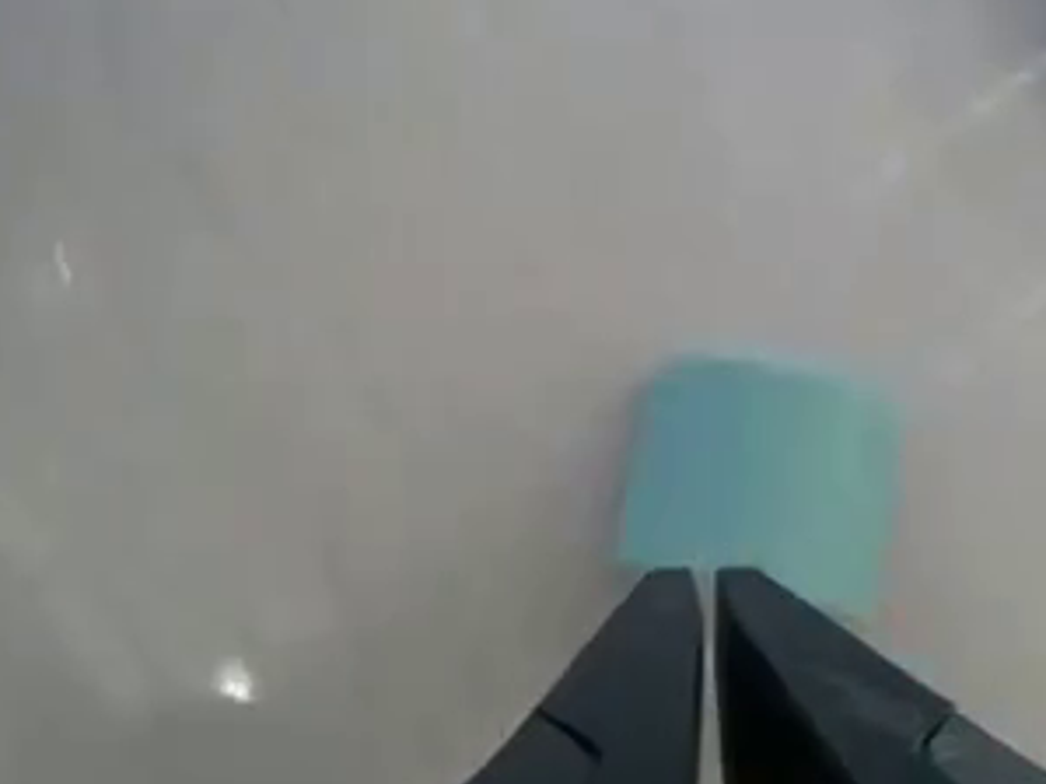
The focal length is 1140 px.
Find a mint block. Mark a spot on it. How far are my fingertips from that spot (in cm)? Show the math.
Where the fingertips would meet: pixel (727, 628), depth ≈ 10.9 cm
Mint block: pixel (760, 470), depth ≈ 15.9 cm
Forward = object depth - fingertip depth = 15.9 - 10.9 = 5.0 cm
Right of the fingertips ≈ 0.9 cm
Down from the fingertips ≈ -1.3 cm
Straight-line distance = sqrt(forward^2 + right^2 + down^2) = sqrt(5.0^2 + 0.9^2 + (-1.3)^2) = 5.2 cm
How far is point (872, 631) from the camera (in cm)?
16.6
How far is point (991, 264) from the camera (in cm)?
17.9
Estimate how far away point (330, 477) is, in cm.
16.0
